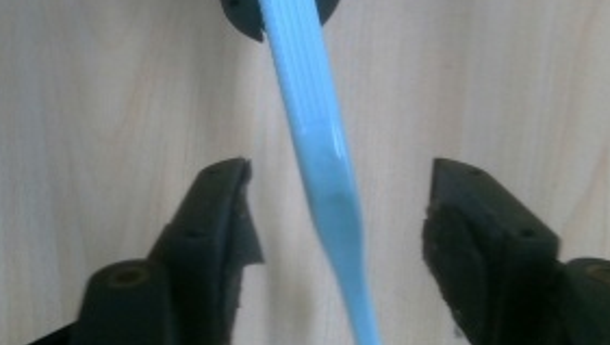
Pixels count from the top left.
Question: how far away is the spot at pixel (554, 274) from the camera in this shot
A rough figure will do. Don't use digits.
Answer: Seven centimetres

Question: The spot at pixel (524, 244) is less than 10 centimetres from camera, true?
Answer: Yes

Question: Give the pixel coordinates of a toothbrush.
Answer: (315, 120)

